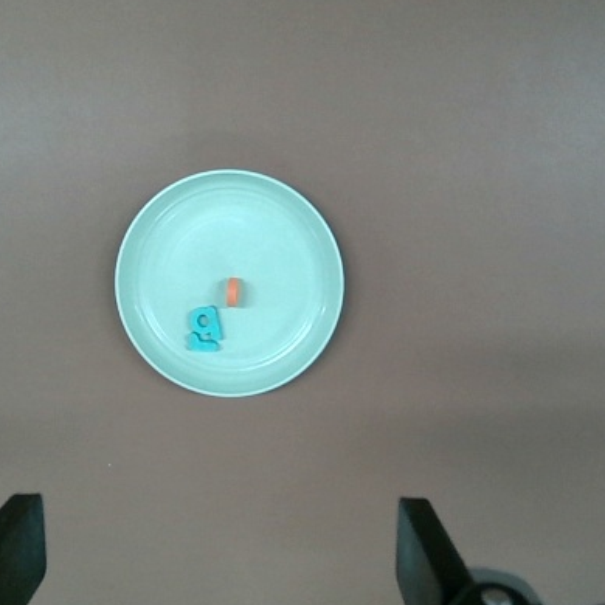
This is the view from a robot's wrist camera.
<question>Where do I need to move, side to side and up and down, to be pointing at the green plate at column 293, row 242, in meters? Number only. Positive means right and down.</question>
<answer>(+0.039, -0.060)</answer>
<question>what's the forward distance to the teal letters from the fingertips along the gripper's axis
I need it in meters. Number only.</question>
<answer>0.379</answer>
<question>With respect to the gripper, is the teal letters located on the left or on the right?</question>
<answer>left</answer>
<question>Distance the end effector must still advance to come level with the green plate, in meters? Number only.</question>
<answer>0.378</answer>
